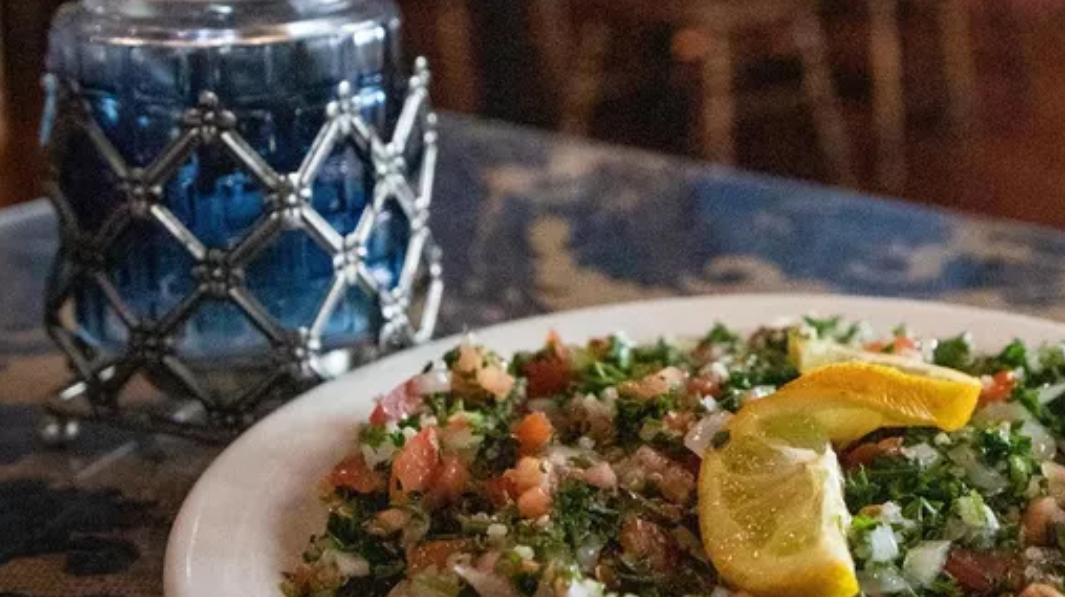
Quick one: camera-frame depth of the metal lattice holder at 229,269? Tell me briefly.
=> Estimated at 19.4 inches.
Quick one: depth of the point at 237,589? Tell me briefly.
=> Estimated at 16.4 inches.
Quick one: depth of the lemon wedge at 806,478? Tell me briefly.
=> Estimated at 16.3 inches.
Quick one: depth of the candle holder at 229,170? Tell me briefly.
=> Estimated at 19.5 inches.
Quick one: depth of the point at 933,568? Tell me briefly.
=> Estimated at 16.5 inches.
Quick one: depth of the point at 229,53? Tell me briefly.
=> Estimated at 19.5 inches.
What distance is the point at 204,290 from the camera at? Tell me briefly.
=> Roughly 19.4 inches from the viewpoint.
